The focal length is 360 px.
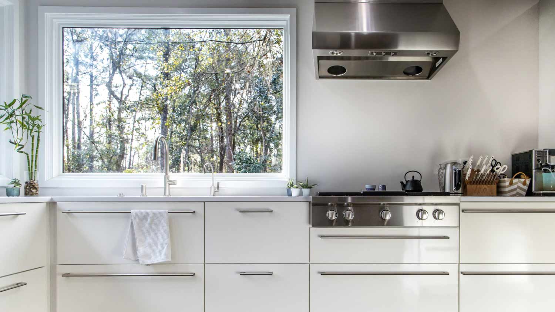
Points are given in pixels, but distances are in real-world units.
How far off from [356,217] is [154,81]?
1.76 meters

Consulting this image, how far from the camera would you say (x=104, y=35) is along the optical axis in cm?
271

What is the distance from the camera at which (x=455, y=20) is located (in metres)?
2.63

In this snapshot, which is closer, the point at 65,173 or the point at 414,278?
the point at 414,278

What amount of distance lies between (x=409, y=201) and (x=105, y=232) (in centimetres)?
172

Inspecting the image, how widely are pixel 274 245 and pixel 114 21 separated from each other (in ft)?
6.54

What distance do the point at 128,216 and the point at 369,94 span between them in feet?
5.88

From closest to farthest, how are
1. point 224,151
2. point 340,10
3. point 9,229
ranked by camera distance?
point 9,229 < point 340,10 < point 224,151

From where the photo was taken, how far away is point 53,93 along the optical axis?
8.66 ft

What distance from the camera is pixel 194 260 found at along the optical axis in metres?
2.05

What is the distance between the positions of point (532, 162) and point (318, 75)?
149 centimetres

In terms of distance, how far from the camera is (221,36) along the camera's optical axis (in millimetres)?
2711

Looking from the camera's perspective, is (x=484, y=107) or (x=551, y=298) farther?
(x=484, y=107)

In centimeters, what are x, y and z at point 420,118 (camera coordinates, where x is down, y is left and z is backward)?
(-27, -103, -261)

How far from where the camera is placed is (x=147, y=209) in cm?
205

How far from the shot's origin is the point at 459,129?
2.61 meters

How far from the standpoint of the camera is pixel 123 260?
2.04m

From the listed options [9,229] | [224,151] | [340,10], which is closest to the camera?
[9,229]

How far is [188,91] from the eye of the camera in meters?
2.71

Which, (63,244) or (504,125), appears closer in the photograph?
(63,244)

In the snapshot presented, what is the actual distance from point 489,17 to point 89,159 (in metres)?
3.10

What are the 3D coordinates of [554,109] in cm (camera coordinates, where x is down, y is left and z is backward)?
(-31, -188, -246)

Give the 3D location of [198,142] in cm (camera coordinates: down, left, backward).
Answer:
(-10, 59, -271)
